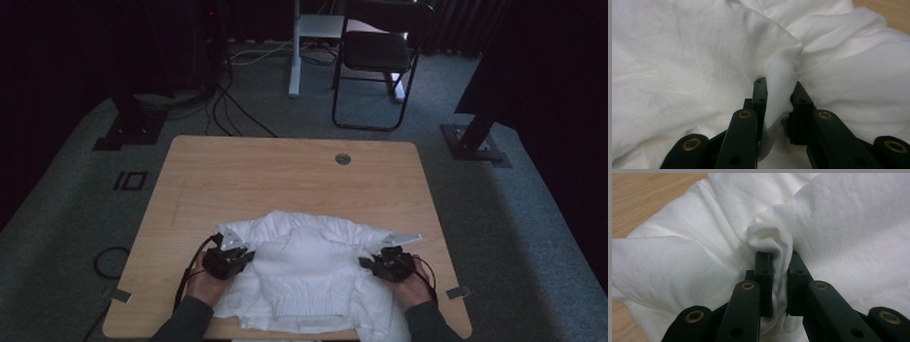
**Question:** Quick one: the white garment at (780, 77) or pixel (627, 108), which is farther out from the camera?
**Answer:** pixel (627, 108)

**Question:** Pixel (640, 144) or pixel (679, 69), which one's closer?
**Answer:** pixel (640, 144)

**Question:** Estimate the distance that separates pixel (640, 144) and the white garment at (780, 77). (in cm)
**Answer:** around 11.6 centimetres

**Question:** Can you see whether pixel (711, 53) or pixel (625, 86) is farther from the camera?
**Answer:** pixel (625, 86)

**Question:** the depth at pixel (764, 134), in cm?
**Answer:** around 7.7 centimetres

**Question:** Let me know whether pixel (685, 42) is farther from the camera than 30 centimetres.
**Answer:** no

